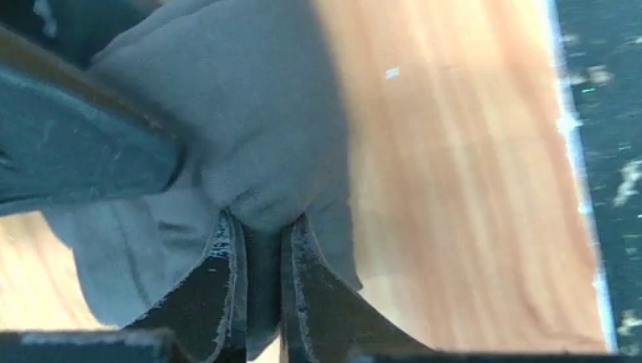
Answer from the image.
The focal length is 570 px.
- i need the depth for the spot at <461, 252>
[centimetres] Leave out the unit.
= 16
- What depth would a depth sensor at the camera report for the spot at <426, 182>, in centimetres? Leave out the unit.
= 16
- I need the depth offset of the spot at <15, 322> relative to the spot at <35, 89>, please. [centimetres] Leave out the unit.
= 14
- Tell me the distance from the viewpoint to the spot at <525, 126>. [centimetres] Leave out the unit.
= 14
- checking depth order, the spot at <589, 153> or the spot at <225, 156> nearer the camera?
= spot at <225, 156>
